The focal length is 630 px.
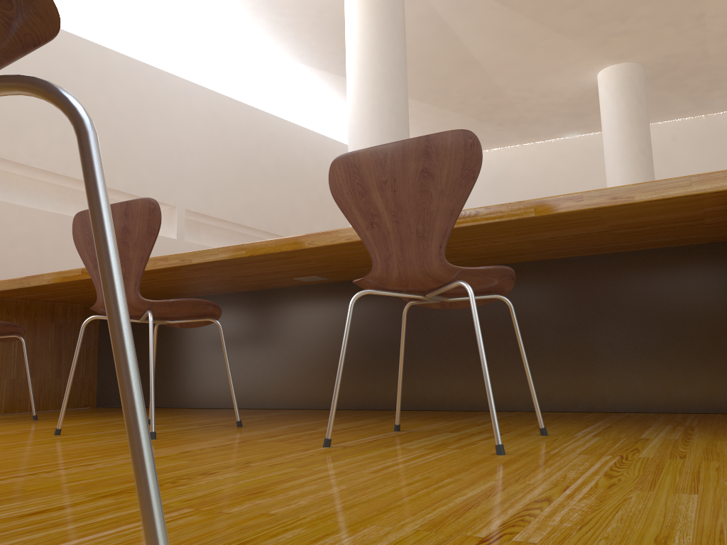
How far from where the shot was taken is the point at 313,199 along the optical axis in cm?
669

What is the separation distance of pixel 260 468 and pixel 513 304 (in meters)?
1.48

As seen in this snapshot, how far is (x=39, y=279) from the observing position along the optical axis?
2.67 meters

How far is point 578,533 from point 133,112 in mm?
4671

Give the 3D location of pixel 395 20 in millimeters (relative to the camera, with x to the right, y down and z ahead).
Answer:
(217, -1731, 4317)

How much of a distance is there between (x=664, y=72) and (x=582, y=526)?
21.5ft

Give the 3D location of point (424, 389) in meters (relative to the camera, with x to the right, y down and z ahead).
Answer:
(0.24, 0.47, 2.53)

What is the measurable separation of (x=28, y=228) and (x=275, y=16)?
2646mm

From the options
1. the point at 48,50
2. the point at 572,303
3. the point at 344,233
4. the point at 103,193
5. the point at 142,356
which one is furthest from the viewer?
the point at 48,50

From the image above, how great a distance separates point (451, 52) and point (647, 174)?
2.16m

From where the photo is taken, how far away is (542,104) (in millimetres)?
6987

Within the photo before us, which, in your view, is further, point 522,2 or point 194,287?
point 522,2

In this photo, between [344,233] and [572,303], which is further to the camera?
[572,303]

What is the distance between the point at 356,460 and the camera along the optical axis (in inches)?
48.3

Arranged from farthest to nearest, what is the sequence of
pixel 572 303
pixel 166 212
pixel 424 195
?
pixel 166 212, pixel 572 303, pixel 424 195

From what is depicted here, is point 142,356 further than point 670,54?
No

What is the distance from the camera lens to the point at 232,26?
5.33 meters

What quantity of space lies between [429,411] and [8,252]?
2.76 metres

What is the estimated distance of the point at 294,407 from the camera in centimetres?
283

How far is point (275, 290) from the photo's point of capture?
9.71 ft

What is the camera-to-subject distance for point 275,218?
6.07m

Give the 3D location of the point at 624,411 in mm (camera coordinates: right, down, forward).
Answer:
(896, 479, 2162)

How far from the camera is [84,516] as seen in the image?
2.62ft
